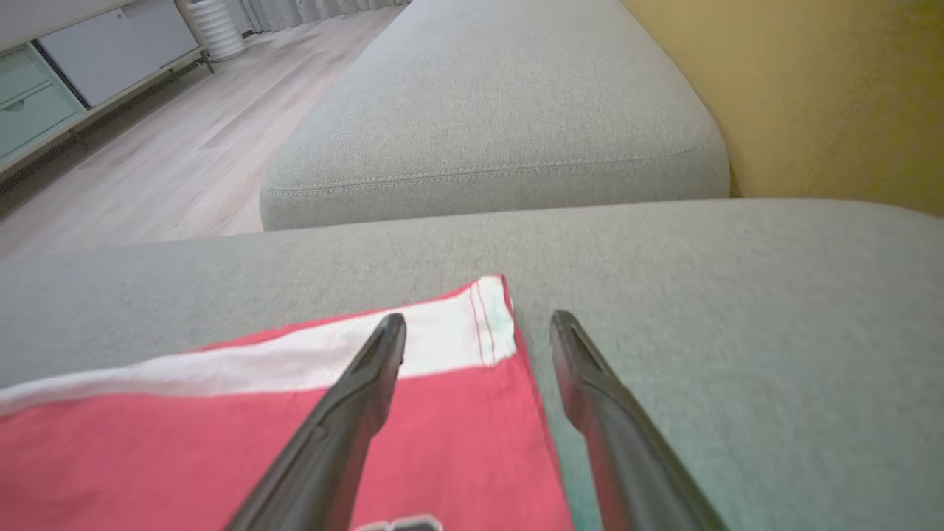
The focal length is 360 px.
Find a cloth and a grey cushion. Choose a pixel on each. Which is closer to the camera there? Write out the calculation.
Cloth: pixel (142, 443), depth ≈ 13.9 cm
Grey cushion: pixel (512, 105), depth ≈ 40.7 cm
Comparison: 13.9 < 40.7
Answer: cloth
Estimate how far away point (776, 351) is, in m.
0.156
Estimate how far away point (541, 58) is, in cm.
47.4
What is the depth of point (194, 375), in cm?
15.7
